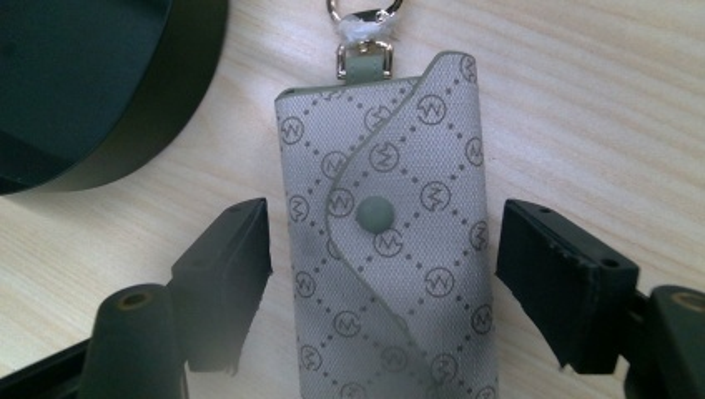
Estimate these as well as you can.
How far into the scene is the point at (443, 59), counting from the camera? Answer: I'd say 100 millimetres.
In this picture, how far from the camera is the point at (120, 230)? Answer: Close to 144 millimetres.
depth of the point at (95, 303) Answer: The depth is 148 millimetres.
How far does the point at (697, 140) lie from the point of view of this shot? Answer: About 115 millimetres.
